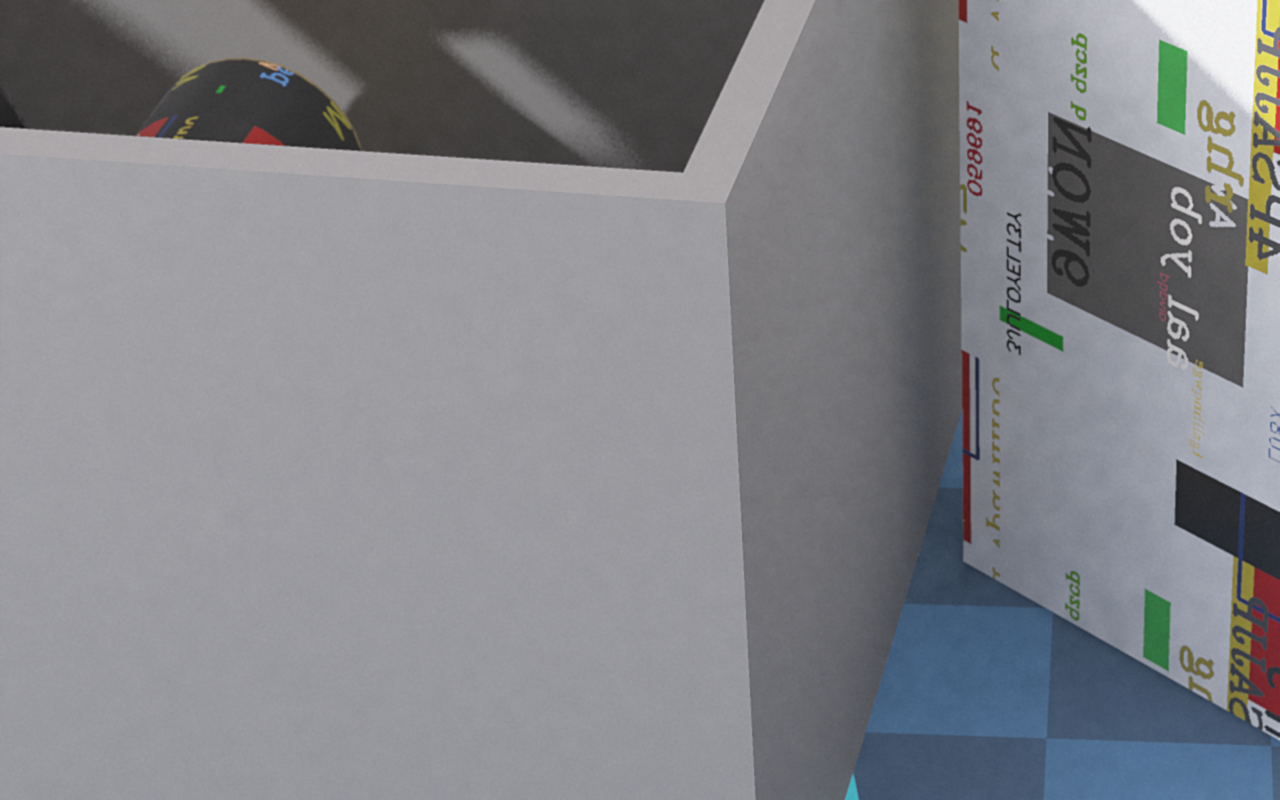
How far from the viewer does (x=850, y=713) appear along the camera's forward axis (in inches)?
25.77

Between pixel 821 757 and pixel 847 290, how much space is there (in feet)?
0.281

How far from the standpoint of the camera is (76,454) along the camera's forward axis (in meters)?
0.563

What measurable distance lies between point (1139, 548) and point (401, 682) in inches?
6.76

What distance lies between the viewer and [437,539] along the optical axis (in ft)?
1.820

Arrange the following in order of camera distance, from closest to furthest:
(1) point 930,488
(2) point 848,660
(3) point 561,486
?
(3) point 561,486
(2) point 848,660
(1) point 930,488

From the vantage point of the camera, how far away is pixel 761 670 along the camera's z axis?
1.851ft

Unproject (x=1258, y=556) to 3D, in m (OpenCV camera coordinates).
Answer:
(0.116, 0.029, 0.648)

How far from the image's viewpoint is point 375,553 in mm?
559

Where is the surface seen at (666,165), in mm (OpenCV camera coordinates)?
(7, -58, 850)

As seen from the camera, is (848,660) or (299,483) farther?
(848,660)

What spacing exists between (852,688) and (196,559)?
0.145m

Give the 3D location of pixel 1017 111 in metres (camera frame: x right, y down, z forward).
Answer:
(0.071, -0.055, 0.650)

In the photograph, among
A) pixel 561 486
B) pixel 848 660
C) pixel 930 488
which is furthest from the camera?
pixel 930 488

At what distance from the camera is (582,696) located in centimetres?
56.5

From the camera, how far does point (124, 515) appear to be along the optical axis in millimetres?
568

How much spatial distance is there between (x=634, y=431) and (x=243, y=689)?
0.093m

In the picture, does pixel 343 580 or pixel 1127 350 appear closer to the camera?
pixel 343 580

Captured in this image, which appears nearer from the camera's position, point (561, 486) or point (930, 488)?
point (561, 486)

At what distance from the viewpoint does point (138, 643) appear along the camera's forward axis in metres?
0.582

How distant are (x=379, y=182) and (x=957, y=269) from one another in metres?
0.249

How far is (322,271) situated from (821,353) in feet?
0.337

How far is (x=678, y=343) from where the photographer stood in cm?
52.3
